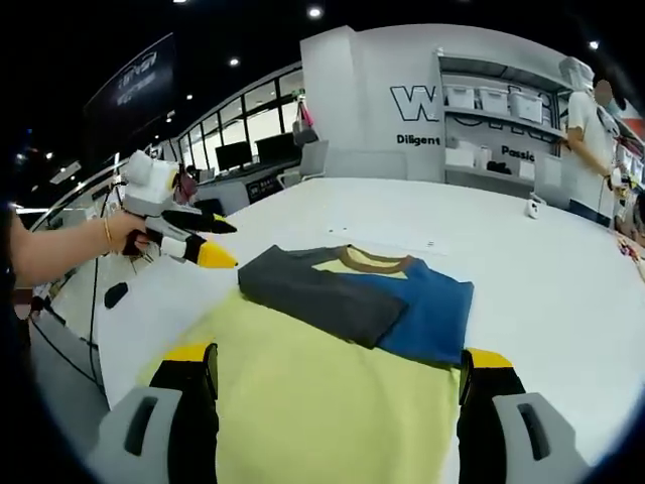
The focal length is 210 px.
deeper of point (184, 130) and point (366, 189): point (184, 130)
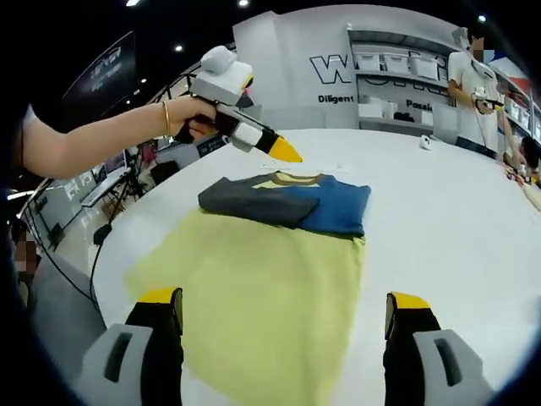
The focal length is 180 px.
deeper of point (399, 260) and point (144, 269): point (144, 269)
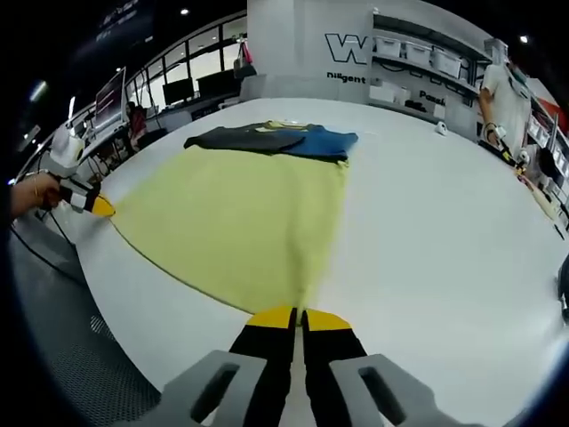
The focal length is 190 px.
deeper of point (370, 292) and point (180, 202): point (180, 202)
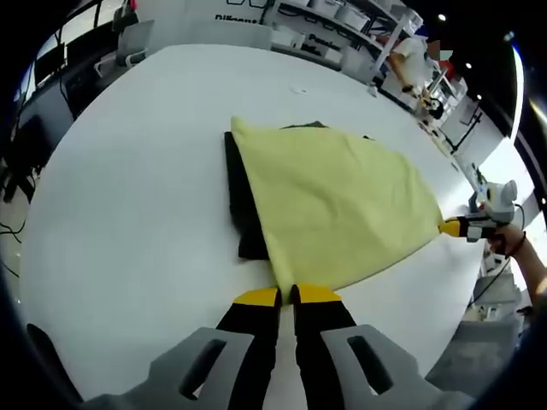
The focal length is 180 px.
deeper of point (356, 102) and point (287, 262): point (356, 102)
